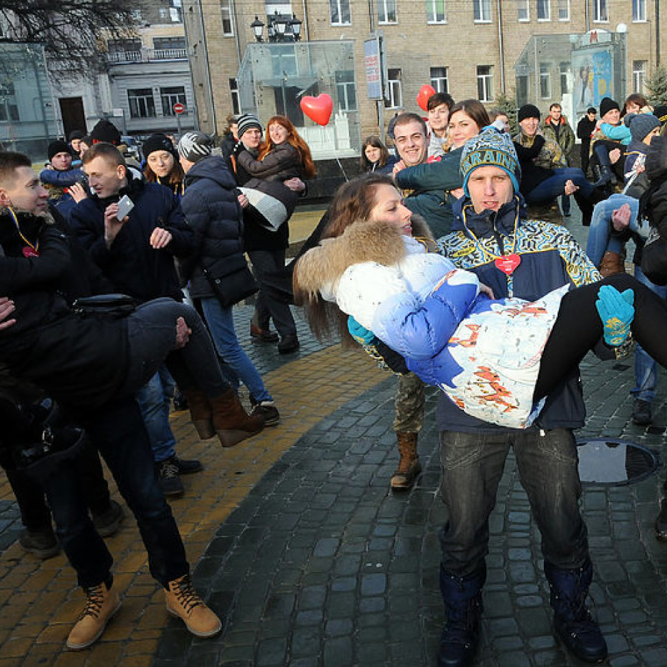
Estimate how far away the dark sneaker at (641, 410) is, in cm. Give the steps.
Edges: (641, 399), (641, 426)
Real size across the line of sight ≈ 19.4 cm
Apparent size = 426 − 399 = 27 px
Focal length ≈ 770 px
Depth = focal length × real size / apparent size = 770 × 19.4 / 27 = 553.3 cm
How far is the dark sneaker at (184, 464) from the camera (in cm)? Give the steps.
Edges: (170, 461), (203, 467)
Real size across the line of sight ≈ 22.5 cm
Apparent size = √((203 − 170)² + (467 − 461)²) = 34 px
Depth = focal length × real size / apparent size = 770 × 22.5 / 34 = 509.6 cm
